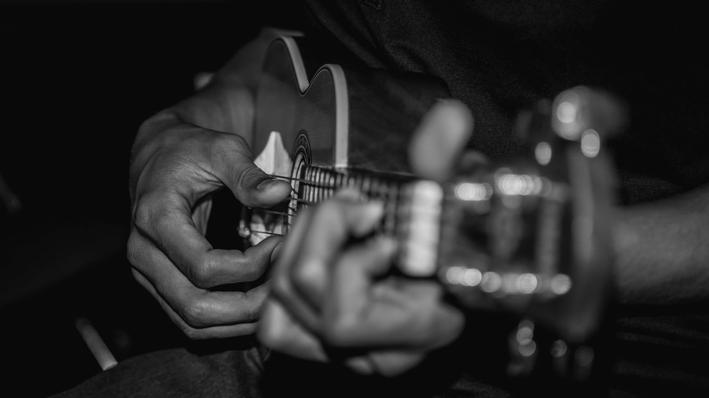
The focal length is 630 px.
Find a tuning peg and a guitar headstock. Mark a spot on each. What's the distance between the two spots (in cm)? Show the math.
Tuning peg: pixel (586, 113), depth ≈ 26.4 cm
Guitar headstock: pixel (539, 235), depth ≈ 27.0 cm
Difference in the image plane ≈ 5.5 cm
Depth difference = 27.0 − 26.4 = 0.6 cm
Straight-line distance = √(difference in the image plane² + depth difference²) = √(5.5² + 0.6²) = 5.5 cm
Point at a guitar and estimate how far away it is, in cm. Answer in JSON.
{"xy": [466, 215], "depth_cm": 28.2}
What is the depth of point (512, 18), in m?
0.41
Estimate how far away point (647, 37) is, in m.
0.39
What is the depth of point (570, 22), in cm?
39.9
